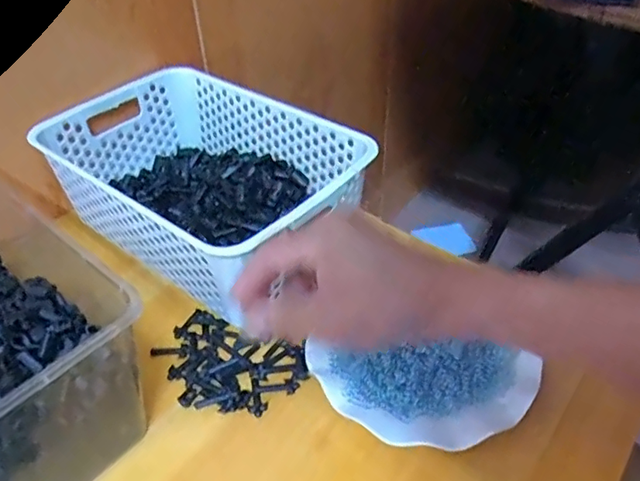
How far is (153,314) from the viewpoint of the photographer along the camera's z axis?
51.5 centimetres

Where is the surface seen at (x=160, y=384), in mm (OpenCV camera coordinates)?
(-133, 119, 463)

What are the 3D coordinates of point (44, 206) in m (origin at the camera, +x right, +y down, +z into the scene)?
(-0.292, -0.036, 0.591)

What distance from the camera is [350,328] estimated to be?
0.320 metres

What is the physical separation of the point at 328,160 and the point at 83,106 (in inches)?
10.52

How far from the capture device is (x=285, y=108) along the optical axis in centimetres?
58.3

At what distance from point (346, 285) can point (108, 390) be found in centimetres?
17.4

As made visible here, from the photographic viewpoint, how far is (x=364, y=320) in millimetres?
316

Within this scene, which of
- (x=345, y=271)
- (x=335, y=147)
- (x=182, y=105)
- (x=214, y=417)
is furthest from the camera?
(x=182, y=105)

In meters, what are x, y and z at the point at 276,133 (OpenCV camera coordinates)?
(-0.047, -0.116, 0.608)

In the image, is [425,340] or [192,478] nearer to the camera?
[425,340]

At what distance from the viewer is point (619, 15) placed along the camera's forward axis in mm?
471

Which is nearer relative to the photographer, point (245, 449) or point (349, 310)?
point (349, 310)

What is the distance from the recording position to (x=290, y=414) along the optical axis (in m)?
0.437

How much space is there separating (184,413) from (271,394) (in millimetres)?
70

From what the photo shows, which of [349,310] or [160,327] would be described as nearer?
[349,310]

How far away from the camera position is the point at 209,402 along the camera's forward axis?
17.61 inches

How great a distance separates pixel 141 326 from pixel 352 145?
26.0cm

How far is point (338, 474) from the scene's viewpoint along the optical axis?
1.310ft

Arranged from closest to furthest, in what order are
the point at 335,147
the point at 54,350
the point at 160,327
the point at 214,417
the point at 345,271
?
the point at 345,271, the point at 54,350, the point at 214,417, the point at 160,327, the point at 335,147

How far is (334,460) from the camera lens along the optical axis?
406 millimetres

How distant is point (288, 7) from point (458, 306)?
1.737 feet

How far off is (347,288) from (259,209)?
0.920 feet
